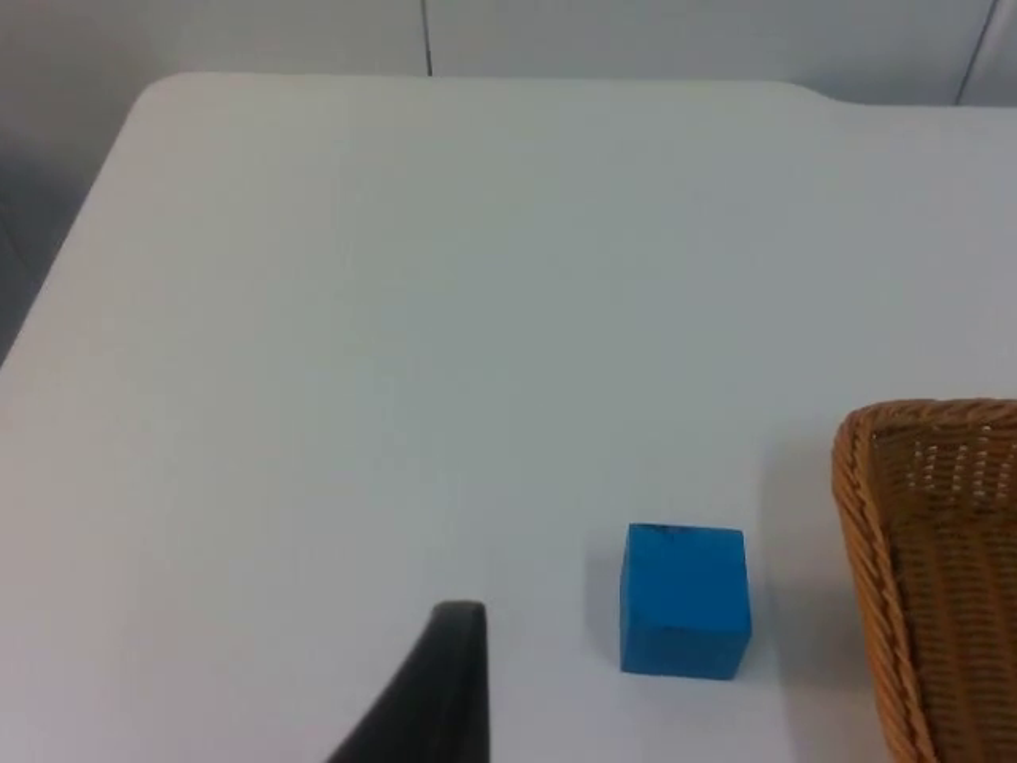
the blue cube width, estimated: 5.2 cm
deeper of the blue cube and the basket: The basket
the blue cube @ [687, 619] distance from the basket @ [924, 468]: 14.9 cm
